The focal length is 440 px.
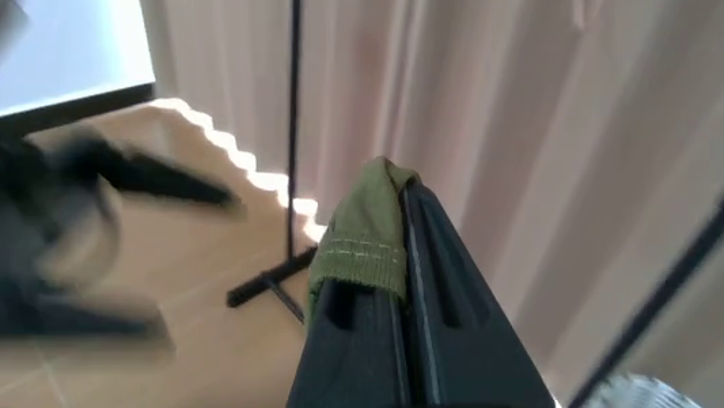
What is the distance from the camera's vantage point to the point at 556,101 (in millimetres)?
685

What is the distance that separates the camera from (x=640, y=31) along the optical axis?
581mm

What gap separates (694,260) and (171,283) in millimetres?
1113

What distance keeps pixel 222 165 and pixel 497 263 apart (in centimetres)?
101.6

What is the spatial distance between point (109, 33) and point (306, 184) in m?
1.09

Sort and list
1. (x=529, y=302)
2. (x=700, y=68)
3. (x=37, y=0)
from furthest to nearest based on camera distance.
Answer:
(x=37, y=0), (x=529, y=302), (x=700, y=68)

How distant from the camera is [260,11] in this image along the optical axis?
1.04m

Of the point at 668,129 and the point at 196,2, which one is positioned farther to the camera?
the point at 196,2

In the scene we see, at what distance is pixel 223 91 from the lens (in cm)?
135.2

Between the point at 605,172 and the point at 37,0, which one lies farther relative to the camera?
the point at 37,0

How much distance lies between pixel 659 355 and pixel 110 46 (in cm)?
200.3

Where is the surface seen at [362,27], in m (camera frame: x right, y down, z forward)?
(0.001, -0.334, 0.839)

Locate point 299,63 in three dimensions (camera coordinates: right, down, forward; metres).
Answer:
(-0.139, -0.314, 0.988)

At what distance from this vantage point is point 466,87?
78.7 centimetres

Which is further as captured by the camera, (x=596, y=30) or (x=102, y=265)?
(x=102, y=265)

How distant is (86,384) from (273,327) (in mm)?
422

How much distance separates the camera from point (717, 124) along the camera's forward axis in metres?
0.57

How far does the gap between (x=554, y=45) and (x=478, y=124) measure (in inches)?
7.75

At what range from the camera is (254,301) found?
112.7 centimetres

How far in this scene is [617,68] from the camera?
619mm

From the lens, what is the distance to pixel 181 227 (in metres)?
1.31

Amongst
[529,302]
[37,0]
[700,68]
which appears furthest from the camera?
[37,0]

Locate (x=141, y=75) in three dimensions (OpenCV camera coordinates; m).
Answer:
(-0.932, -0.544, 1.858)
